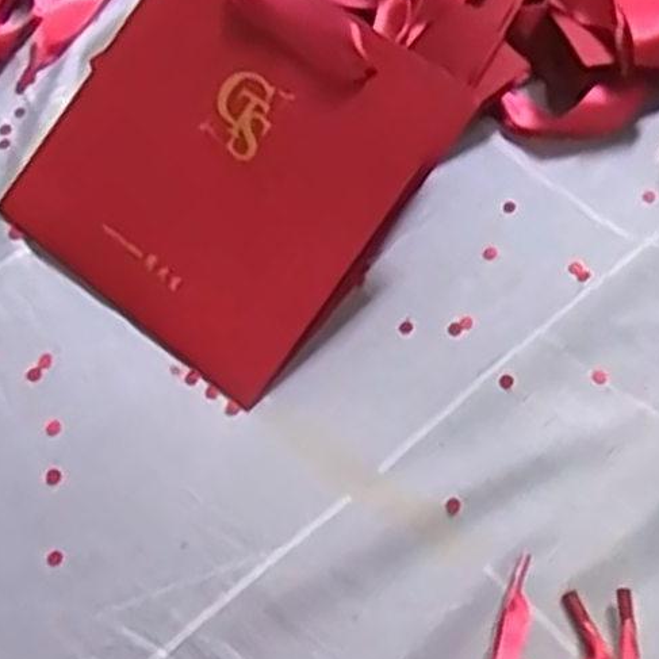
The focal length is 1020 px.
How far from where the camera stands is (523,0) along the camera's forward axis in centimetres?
42.9

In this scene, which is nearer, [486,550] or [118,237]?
[486,550]

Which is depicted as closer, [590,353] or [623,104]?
[590,353]

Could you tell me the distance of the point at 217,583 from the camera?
12.95 inches

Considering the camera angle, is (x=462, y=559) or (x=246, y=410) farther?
(x=246, y=410)

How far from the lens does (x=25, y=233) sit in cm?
41.4

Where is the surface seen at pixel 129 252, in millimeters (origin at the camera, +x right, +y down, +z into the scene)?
(-76, -29, 391)

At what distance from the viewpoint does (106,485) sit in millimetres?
352

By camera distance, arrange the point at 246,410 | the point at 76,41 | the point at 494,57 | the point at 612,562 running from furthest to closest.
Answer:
the point at 76,41 > the point at 494,57 > the point at 246,410 > the point at 612,562

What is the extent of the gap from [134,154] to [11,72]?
0.113 meters

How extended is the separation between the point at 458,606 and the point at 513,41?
262 millimetres

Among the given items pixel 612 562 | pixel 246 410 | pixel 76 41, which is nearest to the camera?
pixel 612 562

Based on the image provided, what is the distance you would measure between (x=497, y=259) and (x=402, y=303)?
4.5 centimetres

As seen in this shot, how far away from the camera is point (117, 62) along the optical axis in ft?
1.357

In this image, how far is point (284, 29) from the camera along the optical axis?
0.385 m

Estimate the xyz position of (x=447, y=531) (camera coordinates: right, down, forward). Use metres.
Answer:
(0.039, 0.067, 0.335)

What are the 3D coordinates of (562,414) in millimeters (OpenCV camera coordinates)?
(84, 31, 362)

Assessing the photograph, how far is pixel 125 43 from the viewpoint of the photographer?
414 millimetres

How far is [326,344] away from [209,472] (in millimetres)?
68

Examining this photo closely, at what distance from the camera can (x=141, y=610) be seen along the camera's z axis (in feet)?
1.066

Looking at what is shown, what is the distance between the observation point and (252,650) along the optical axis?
0.316 m

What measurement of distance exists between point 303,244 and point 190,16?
0.351 feet

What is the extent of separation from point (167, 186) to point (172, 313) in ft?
0.160
